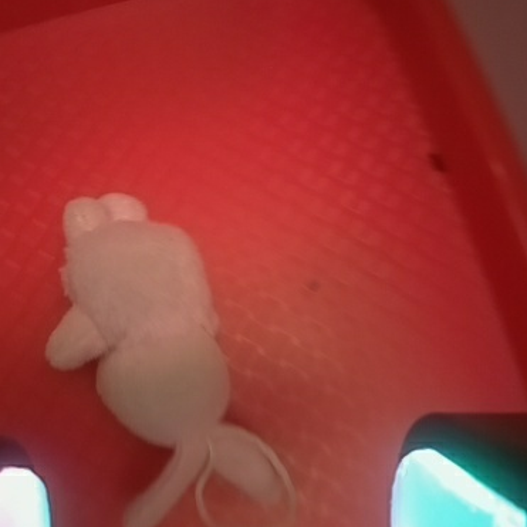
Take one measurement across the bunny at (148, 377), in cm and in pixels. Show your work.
Real size ~ 8.8 cm
Edge pixels: (82, 198), (190, 487)
Size in pixels = sqrt((190 - 82)**2 + (487 - 198)**2) = 309 px
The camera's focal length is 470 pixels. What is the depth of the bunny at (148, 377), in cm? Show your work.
Distance = focal length * real size / size in pixels = 470 * 8.8 / 309 = 13.4 cm
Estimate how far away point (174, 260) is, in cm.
13.0
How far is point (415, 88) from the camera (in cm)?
17.3
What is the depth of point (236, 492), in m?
0.15
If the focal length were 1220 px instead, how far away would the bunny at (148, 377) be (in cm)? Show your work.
Distance = focal length * real size / size in pixels = 1220 * 8.8 / 309 = 34.7 cm
